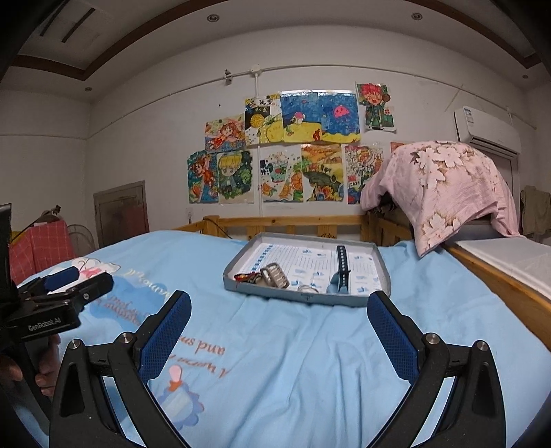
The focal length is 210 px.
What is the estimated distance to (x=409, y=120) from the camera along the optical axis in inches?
42.56

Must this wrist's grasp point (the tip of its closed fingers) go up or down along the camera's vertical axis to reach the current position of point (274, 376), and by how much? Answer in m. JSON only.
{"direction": "down", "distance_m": 0.143}

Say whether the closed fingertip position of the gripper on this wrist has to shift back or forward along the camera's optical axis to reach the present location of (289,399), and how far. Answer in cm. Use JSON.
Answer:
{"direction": "forward", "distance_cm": 5.9}

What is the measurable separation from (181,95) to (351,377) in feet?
6.211

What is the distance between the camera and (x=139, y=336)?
0.063m

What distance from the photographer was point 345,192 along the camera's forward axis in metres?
1.267

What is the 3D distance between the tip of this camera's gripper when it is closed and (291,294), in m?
0.278

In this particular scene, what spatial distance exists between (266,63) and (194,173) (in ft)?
3.204

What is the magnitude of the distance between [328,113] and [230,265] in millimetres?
1175

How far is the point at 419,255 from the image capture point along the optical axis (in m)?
0.442

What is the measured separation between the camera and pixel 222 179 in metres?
1.384

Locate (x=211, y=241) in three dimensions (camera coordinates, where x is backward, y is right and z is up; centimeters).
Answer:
(-60.6, -19.1, -2.6)

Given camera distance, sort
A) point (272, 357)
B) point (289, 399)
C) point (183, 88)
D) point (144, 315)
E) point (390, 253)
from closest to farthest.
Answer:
1. point (289, 399)
2. point (272, 357)
3. point (144, 315)
4. point (390, 253)
5. point (183, 88)

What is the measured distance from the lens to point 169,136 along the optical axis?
4.566 ft

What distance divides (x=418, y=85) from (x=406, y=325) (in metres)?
1.742

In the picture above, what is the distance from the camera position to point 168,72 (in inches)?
50.49

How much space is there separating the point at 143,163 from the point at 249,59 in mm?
1204

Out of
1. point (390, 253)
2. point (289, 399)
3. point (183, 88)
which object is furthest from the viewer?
point (183, 88)

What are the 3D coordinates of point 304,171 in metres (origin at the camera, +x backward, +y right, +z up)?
(-1.285, 0.171, 0.382)

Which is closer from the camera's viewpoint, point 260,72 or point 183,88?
point 260,72

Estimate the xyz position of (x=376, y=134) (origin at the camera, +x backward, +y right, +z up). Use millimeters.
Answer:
(-1154, 639, 627)

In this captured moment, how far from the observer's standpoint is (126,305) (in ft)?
1.008

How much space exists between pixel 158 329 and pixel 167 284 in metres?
0.408

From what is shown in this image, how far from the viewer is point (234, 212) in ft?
4.644

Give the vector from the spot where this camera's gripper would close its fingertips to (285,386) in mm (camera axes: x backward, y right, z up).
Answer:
(-81, 10, -152)

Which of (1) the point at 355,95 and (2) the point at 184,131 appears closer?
(1) the point at 355,95
